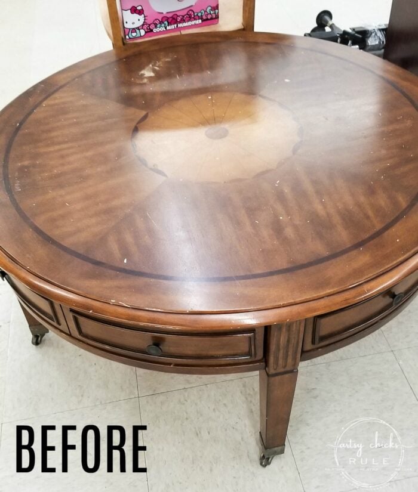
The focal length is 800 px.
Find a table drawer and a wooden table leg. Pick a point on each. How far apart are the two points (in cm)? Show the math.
Table drawer: at (166, 342), depth ≈ 143.0 cm
Wooden table leg: at (279, 386), depth ≈ 152.1 cm
Gap across the image ≈ 23.0 cm
Depth gap = 152.1 - 143.0 = 9.1 cm
Distance = sqrt(gap across the image^2 + depth gap^2) = sqrt(23.0^2 + 9.1^2) = 24.7 cm
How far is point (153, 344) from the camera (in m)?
1.435
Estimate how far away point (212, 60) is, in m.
1.882
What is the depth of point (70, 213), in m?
1.496
